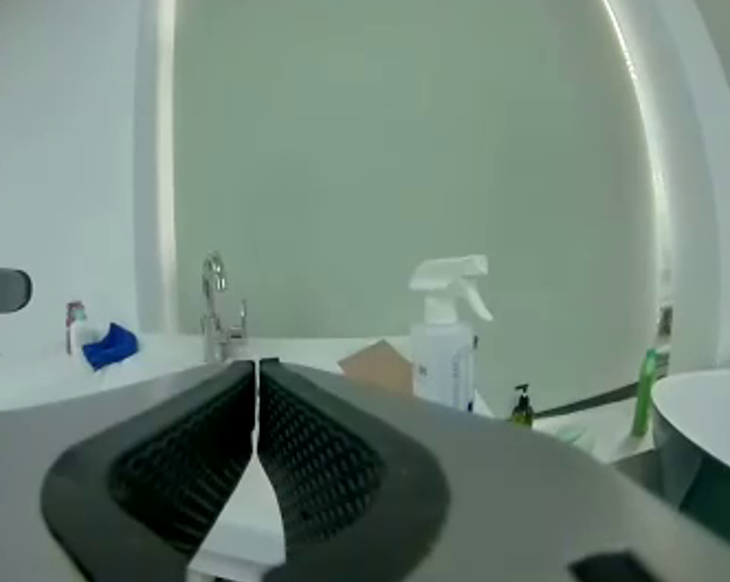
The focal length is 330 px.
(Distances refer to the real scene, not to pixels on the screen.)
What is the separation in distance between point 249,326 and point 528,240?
2.721 feet

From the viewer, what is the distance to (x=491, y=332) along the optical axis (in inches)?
38.26

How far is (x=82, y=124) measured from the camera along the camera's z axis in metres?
0.690

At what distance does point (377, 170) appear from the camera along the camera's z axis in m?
0.894

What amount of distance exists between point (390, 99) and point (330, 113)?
0.583 feet

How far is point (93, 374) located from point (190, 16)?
4.024 ft

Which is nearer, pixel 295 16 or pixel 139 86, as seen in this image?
pixel 139 86

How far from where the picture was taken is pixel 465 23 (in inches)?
32.43

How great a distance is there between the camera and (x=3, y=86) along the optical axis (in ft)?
2.150

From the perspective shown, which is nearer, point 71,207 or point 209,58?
point 71,207

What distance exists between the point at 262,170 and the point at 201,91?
1.218ft

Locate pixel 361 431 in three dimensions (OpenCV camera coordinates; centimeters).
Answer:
(0.0, 3.3, 8.2)

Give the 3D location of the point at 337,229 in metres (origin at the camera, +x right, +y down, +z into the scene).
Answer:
(-0.073, -0.168, 0.919)

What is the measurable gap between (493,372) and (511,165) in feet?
1.874

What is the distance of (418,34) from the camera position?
0.827 metres

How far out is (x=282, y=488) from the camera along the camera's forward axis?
0.342 feet

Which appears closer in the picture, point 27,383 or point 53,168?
point 27,383

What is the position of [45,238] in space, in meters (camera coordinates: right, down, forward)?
(-1.032, -0.111, 0.751)

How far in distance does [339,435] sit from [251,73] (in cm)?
108.5

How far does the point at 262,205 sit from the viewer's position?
2.970 ft

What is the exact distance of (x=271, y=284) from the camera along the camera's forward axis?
94.1 centimetres
